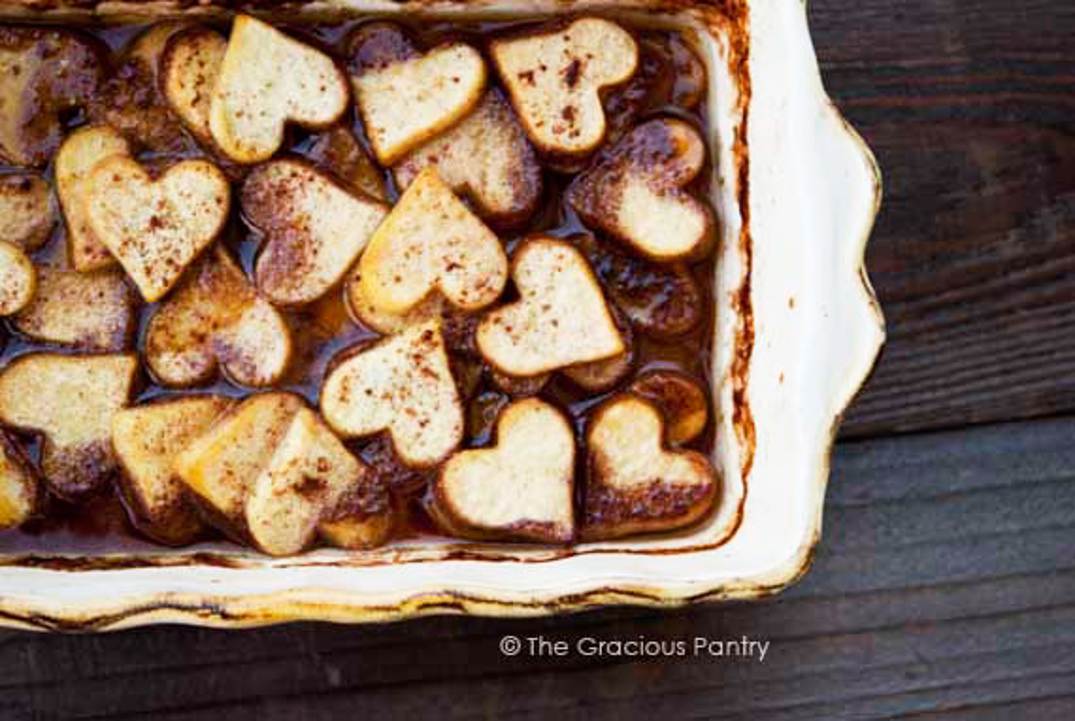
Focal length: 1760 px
Estimate the distance between the camera and point x=1040, y=480. Answer in meters. Return JSON.
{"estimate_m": 0.671}
For this image, is point x=430, y=533 less than 0.29 m away from the camera? Return JSON.
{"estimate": false}
The heart shaped sweet potato at x=432, y=253 is how far from the camera? Answer in meters. Return JSON.
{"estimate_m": 0.612}
Guess how far point x=515, y=270 is from the lens. Answer in meters. Return JSON.
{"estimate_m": 0.621}
i need the depth for point x=919, y=14
Answer in meters. Return JSON.
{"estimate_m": 0.670}
how far point x=430, y=533 from the heart shaped sweet potato at x=432, y=253
Answer in meters. Return JSON.
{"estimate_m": 0.098}
distance point x=1040, y=480 and point x=515, y=270
Answer in meters. Return JSON.
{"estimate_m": 0.220}
